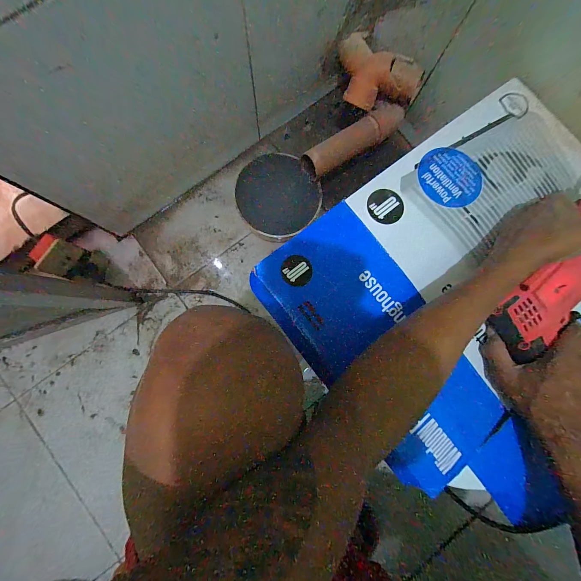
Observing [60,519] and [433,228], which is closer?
[433,228]

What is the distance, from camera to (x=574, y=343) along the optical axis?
0.304 metres

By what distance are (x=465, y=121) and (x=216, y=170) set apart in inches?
19.18

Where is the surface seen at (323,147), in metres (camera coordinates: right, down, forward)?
(0.064, -0.276, 0.523)

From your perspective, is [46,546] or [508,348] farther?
[46,546]

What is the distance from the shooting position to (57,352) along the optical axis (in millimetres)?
578

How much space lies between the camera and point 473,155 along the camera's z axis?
1.232ft

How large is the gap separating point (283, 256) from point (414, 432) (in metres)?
0.259

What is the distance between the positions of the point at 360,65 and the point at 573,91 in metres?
0.331

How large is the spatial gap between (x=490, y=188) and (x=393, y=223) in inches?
5.70

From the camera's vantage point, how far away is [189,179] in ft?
2.037

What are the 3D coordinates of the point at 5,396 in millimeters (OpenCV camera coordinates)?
(-574, 214, 547)

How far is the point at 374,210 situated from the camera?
1.151 ft

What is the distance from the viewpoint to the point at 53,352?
57.7 cm

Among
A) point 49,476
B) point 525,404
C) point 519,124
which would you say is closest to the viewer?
point 525,404

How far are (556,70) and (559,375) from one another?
42.1 centimetres

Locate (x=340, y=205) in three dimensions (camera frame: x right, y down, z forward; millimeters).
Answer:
(64, -107, 345)

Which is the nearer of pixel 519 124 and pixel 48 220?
pixel 519 124

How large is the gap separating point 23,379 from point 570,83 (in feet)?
3.520

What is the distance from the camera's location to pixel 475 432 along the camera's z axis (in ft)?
1.140

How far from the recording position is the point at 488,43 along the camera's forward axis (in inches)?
17.52

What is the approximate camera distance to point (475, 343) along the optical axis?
0.356m

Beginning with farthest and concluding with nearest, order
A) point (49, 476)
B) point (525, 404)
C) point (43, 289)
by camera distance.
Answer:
point (49, 476)
point (43, 289)
point (525, 404)
